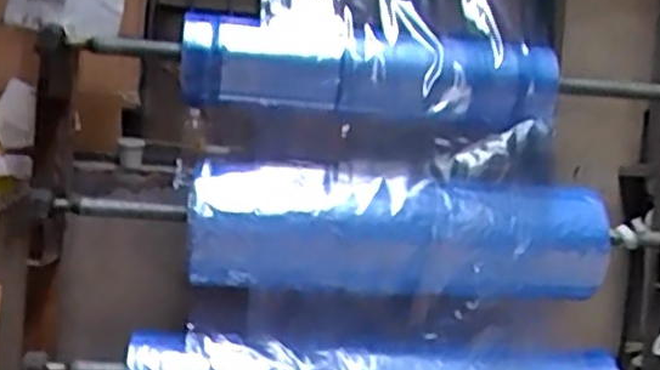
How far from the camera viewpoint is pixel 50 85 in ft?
5.705

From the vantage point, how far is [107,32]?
1.862 m

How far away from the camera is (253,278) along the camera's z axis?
172.5 cm

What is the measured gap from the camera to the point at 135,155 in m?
2.220

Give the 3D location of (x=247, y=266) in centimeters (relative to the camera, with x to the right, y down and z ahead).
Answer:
(-18.7, 18.4, 171.8)

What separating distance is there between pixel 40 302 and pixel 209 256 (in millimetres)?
471

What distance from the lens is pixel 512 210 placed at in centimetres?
184.4

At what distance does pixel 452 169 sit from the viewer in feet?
6.078

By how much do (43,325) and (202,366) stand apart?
0.394 m

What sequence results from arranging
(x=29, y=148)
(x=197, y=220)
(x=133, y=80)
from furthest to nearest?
(x=133, y=80) → (x=29, y=148) → (x=197, y=220)

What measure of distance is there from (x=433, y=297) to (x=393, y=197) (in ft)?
0.839

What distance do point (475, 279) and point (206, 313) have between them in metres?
0.658

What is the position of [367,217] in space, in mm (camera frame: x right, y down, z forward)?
(87, 76, 1764)

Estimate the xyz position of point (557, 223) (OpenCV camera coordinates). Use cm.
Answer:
(56.3, 9.6, 189.0)

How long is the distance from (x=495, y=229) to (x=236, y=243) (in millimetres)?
623

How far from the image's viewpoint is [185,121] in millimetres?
2178

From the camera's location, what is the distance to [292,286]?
1.815m

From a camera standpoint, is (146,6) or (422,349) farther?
(146,6)

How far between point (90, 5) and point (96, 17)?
3.2 cm

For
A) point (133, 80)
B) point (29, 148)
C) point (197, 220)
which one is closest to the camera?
point (197, 220)

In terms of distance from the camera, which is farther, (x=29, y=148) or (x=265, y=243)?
(x=29, y=148)

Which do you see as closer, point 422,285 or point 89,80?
point 422,285

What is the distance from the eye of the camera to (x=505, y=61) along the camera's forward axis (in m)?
1.849
